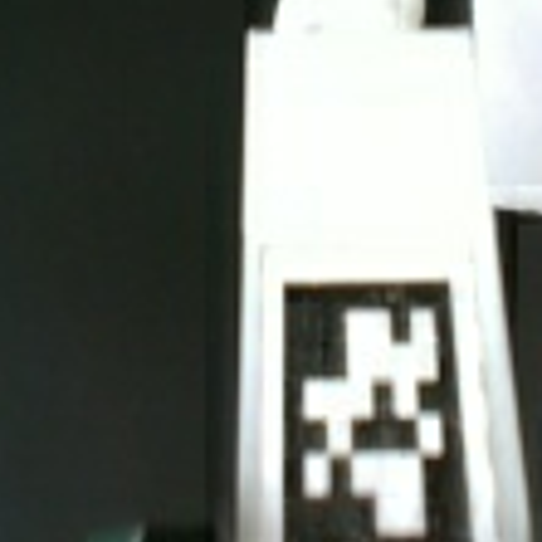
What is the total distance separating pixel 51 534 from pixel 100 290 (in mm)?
37

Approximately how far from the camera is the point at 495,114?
229mm

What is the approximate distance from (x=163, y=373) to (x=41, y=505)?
3.4 cm

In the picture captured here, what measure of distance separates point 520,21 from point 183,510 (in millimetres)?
135

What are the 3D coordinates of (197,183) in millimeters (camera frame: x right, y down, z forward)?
(-21, -14, 218)

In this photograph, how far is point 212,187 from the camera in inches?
8.58

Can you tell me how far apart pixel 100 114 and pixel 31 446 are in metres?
0.056

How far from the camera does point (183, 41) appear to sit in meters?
0.230

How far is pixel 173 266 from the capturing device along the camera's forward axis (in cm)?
21.1

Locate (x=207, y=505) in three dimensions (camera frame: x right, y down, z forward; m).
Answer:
(-0.016, 0.033, 0.196)

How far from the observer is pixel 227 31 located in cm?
23.2

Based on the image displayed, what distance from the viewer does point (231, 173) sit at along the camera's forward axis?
0.220 meters

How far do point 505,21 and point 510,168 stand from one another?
0.101ft

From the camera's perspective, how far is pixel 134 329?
206 mm

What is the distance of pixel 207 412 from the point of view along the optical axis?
0.202m

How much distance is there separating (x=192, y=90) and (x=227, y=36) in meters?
0.015

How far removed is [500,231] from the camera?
22.0 centimetres

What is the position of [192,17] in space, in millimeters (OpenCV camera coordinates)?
(-24, -43, 233)
